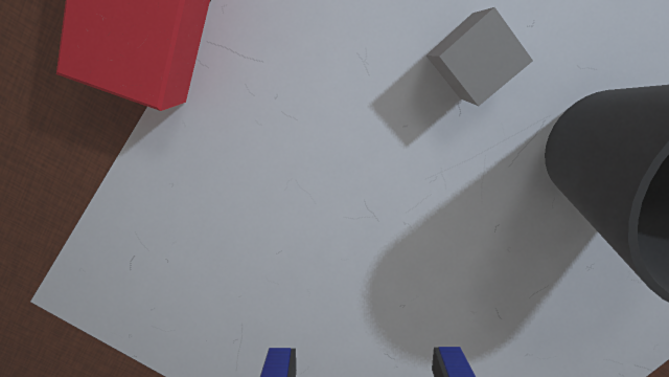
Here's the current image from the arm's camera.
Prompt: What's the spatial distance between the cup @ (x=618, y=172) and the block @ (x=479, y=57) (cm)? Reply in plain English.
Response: The straight-line distance between the cup @ (x=618, y=172) and the block @ (x=479, y=57) is 6.9 cm.

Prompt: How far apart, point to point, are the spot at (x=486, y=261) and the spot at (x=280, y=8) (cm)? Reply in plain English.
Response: Measured point to point, the spot at (x=486, y=261) and the spot at (x=280, y=8) are 17.6 cm apart.

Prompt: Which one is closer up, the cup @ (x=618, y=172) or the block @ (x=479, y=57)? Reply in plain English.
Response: Of the cup @ (x=618, y=172) and the block @ (x=479, y=57), the one in front from the camera's view is the cup.

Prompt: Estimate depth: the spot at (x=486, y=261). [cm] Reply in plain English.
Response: The spot at (x=486, y=261) is at a depth of 23.1 cm.

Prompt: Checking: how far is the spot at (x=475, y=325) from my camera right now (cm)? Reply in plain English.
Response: Measured from the camera, the spot at (x=475, y=325) is 24.6 cm away.

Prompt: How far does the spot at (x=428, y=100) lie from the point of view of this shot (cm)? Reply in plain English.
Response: The camera sees the spot at (x=428, y=100) at a depth of 20.2 cm.

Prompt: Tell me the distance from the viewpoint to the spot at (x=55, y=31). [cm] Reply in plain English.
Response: The spot at (x=55, y=31) sits 19.3 cm from the camera.

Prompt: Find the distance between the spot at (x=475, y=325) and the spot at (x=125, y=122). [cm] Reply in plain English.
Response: The real-world distance between the spot at (x=475, y=325) and the spot at (x=125, y=122) is approximately 23.1 cm.

